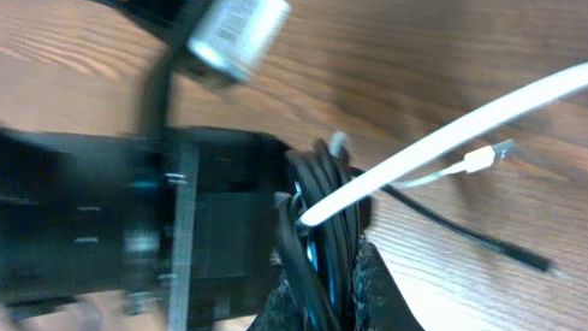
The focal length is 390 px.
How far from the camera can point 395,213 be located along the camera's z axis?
28.1 cm

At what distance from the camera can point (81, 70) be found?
507mm

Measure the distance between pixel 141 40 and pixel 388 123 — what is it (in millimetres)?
317

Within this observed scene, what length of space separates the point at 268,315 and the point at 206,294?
0.216 ft

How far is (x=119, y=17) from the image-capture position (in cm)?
48.1

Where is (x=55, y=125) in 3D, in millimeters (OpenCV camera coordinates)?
(-303, -51, 519)

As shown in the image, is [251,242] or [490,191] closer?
[251,242]

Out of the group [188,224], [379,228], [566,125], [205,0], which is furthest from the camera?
[379,228]

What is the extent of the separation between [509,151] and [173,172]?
0.701 ft

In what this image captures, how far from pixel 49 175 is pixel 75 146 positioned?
1.4 centimetres

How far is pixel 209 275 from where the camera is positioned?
0.128 metres

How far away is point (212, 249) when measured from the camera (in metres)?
0.128

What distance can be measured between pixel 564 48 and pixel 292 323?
0.869 feet

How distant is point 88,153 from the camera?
132mm

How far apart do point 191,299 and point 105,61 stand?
0.442 m

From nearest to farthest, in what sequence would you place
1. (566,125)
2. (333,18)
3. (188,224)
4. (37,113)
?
(188,224) < (566,125) < (333,18) < (37,113)

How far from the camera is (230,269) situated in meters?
0.132

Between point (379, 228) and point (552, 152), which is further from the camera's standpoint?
point (379, 228)

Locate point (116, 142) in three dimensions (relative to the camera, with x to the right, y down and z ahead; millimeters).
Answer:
(-62, -8, 141)

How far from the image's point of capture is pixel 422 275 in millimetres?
267

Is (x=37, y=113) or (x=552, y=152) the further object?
(x=37, y=113)

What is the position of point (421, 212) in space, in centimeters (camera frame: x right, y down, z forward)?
(9.0, 3.3, 27.2)

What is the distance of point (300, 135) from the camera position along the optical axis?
330 millimetres
